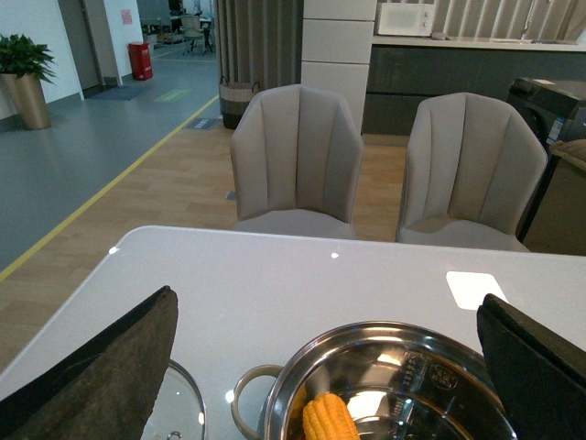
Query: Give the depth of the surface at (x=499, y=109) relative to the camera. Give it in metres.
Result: About 1.20m
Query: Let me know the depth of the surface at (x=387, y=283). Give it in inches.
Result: About 27in
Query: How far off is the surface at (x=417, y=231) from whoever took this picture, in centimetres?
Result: About 138cm
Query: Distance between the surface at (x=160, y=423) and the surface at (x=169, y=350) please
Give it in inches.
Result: About 16in
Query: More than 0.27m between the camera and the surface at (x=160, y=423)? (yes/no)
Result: Yes
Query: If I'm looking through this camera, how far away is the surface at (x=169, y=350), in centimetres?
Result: About 10cm
